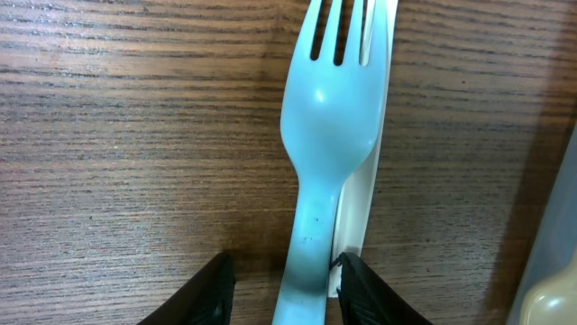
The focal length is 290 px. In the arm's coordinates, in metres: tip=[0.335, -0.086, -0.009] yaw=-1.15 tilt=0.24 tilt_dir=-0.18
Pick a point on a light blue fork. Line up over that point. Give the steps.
Light blue fork: pixel (331, 114)
Where the gripper would land: (286, 266)
Gap right in the picture ≈ 0.010 m
Gap up in the picture ≈ 0.050 m
Picture right, in the arm's axes = (cos(yaw), sin(yaw)) = (cos(-1.15), sin(-1.15)) = (0.408, -0.913)
Picture up, in the arm's axes = (-sin(yaw), cos(yaw)) = (0.913, 0.408)
Move = gap right × picture right + gap up × picture up = 0.010 × (0.408, -0.913) + 0.050 × (0.913, 0.408) = (0.050, 0.011) m
New position = tip + move = (0.335, -0.086) + (0.050, 0.011) = (0.385, -0.075) m
Length of the move = √(0.050² + 0.011²) = 0.051 m
Lined up before moving (within 0.02 m)? 0.051 ≥ 0.02, so no
